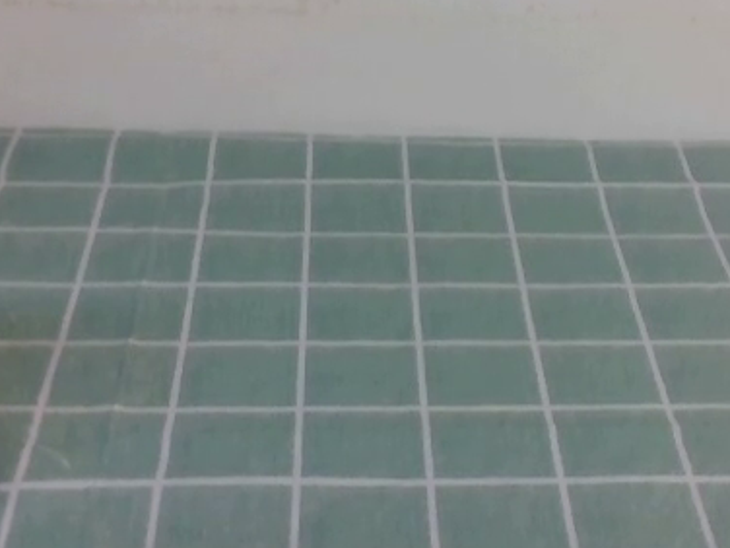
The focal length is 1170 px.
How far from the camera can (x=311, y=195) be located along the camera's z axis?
547mm

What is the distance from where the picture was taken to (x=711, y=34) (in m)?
0.565

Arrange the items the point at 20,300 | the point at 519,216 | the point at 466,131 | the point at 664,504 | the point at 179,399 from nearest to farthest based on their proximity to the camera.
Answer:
the point at 664,504 < the point at 179,399 < the point at 20,300 < the point at 519,216 < the point at 466,131

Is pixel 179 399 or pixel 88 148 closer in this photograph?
pixel 179 399

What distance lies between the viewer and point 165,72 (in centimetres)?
56.9

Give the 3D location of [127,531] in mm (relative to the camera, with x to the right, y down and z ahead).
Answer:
(-78, 85, 388)

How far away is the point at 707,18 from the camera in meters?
0.560

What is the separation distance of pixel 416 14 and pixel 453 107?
5.2 cm

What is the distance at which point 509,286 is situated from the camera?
19.73 inches

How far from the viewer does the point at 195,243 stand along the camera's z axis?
20.24 inches

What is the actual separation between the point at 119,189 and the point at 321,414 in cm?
16.9

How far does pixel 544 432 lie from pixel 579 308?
7.7cm

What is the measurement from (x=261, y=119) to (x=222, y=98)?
21 millimetres

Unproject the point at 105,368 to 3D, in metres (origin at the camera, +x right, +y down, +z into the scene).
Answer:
(-0.097, 0.036, 0.449)

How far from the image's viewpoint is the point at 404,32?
0.560 metres

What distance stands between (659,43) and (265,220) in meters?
0.209

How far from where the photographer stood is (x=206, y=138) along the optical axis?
1.904ft

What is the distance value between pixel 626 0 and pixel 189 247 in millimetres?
233

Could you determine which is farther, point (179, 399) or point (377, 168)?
point (377, 168)

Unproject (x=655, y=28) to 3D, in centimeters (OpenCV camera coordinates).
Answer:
(13.9, -11.7, 56.2)

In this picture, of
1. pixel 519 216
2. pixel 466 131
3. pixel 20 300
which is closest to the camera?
pixel 20 300

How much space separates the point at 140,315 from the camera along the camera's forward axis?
47.5 cm
